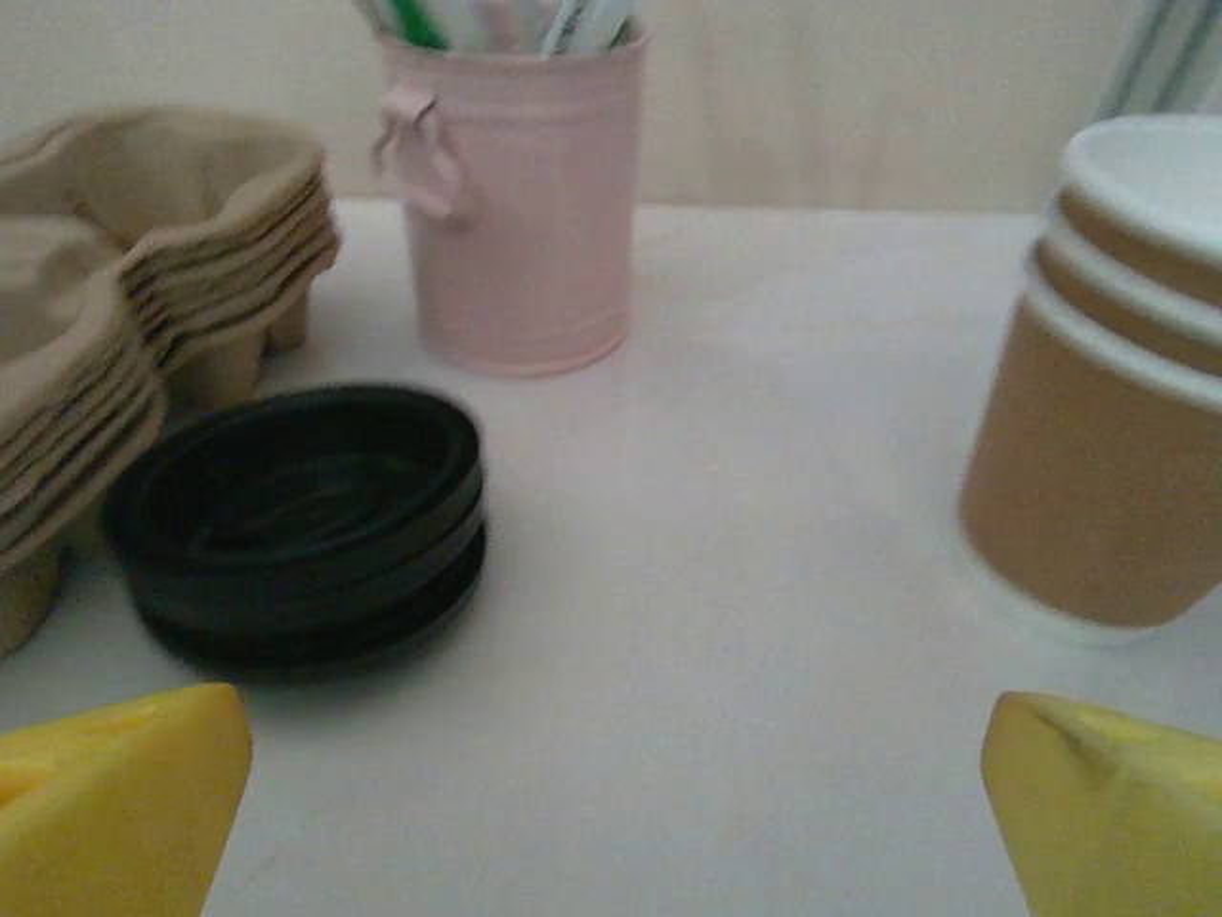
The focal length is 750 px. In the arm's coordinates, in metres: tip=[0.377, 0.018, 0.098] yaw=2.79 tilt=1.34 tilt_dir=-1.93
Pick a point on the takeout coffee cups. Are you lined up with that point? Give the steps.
Takeout coffee cups: pixel (1127, 383)
Spot straight below the gripper: below the picture
Offset right in the picture ≈ 0.106 m
Offset up in the picture ≈ 0.079 m
Picture right, in the arm's axes = (cos(yaw), sin(yaw)) = (cos(2.79), sin(2.79)) = (-0.939, 0.344)
Picture up, in the arm's axes = (-sin(yaw), cos(yaw)) = (-0.344, -0.939)
Move = offset right × picture right + offset up × picture up = 0.106 × (-0.939, 0.344) + 0.079 × (-0.344, -0.939) = (-0.127, -0.038) m
Goal = tip + move = (0.377, 0.018) + (-0.127, -0.038) = (0.250, -0.020) m
Distance to move = √((-0.127)² + (-0.038)²) = 0.133 m
Lined up (within 0.02 m)? 0.133 ≥ 0.02, so no
